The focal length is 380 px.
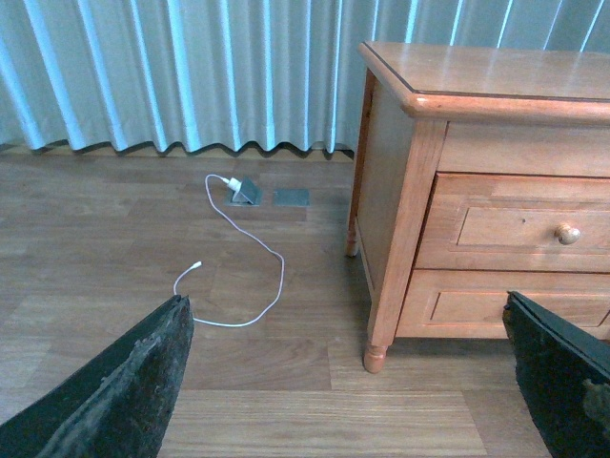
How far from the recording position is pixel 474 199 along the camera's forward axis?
1.588 feet

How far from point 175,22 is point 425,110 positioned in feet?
3.800

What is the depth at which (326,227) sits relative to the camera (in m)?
1.134

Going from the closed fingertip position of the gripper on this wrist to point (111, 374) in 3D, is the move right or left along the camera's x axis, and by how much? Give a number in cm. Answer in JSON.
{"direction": "left", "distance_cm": 4.4}

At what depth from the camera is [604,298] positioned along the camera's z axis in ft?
1.923

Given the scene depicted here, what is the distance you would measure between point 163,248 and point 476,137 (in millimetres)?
840

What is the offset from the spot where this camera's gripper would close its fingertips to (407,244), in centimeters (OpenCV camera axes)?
(13.2, -0.8, 41.9)

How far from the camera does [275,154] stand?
5.284 feet

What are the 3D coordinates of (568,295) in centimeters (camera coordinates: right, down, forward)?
(40.6, 9.3, 58.1)

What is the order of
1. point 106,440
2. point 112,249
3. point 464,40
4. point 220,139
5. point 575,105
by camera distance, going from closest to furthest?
point 106,440, point 575,105, point 112,249, point 464,40, point 220,139

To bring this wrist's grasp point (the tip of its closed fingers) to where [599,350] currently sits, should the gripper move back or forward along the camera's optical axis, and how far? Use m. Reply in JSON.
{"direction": "back", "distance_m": 0.027}

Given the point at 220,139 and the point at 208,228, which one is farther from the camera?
the point at 220,139

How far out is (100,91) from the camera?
1.353 meters

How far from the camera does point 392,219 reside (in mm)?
519

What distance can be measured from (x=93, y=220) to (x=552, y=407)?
125.0cm

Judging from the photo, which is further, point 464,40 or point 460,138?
point 464,40

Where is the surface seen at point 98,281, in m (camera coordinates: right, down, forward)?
(-0.494, 0.113, 0.906)

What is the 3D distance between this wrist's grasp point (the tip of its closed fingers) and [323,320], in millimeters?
740

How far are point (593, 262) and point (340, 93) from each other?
1.107m

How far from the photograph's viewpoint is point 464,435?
2.002ft

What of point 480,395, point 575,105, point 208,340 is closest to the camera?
point 575,105

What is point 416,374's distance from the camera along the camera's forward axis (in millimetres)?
706

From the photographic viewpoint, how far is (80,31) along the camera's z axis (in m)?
1.253

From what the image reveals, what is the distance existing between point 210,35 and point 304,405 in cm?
121.8

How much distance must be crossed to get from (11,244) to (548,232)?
1229mm

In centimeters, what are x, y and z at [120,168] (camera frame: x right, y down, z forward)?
(-70.3, -25.3, 144.3)
